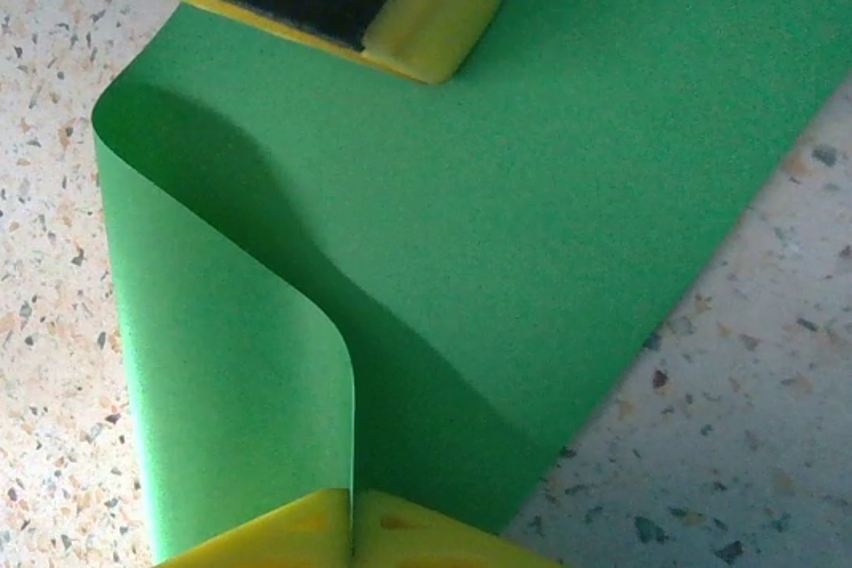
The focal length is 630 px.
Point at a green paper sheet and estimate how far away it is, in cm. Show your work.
Location: (390, 283)
Endpoints: (111, 252), (754, 194)
Apparent size = sqrt((754 - 111)^2 + (252 - 194)^2) = 646 px
Real size: about 10.5 cm
Distance from the camera = focal length * real size / apparent size = 630 * 10.5 / 646 = 10.2 cm
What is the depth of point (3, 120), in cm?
13.2
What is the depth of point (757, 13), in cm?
8.1
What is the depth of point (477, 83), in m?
0.093
